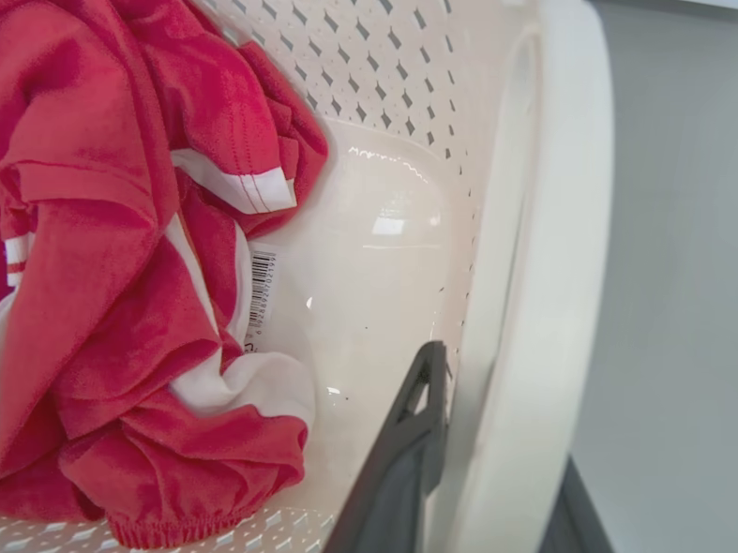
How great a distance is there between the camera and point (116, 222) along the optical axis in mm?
143

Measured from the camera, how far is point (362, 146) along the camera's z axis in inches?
7.70

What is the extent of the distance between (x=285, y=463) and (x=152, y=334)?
5.7cm

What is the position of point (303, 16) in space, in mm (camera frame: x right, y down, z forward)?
(-21, -86, 165)

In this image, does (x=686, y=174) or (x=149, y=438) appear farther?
(x=686, y=174)

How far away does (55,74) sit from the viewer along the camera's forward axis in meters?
0.16

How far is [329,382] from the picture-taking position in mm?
186

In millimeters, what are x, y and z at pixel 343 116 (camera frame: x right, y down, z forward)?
(-9, -64, 194)

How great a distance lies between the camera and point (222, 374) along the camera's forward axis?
0.513ft

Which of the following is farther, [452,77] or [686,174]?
[686,174]

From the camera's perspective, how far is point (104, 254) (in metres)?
0.14

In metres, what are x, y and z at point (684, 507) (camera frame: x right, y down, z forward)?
(0.142, 0.106, 0.179)

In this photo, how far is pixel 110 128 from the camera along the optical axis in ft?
0.48

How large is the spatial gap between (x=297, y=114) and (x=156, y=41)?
0.05 metres

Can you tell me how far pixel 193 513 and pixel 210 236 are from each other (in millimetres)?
90

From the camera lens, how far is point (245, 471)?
0.15 meters

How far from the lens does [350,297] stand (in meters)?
0.19

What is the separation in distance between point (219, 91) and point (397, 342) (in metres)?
0.11

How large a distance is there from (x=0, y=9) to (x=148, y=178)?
7.5cm

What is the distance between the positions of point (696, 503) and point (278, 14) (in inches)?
10.28
